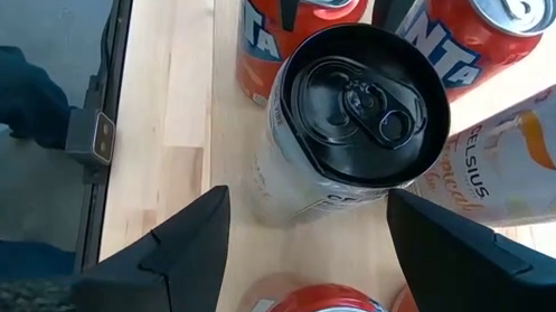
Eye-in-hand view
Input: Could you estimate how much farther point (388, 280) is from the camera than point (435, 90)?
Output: About 5.6 inches.
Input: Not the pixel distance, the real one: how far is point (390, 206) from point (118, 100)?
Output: 14.7 inches or so.
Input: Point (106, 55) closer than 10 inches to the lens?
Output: No
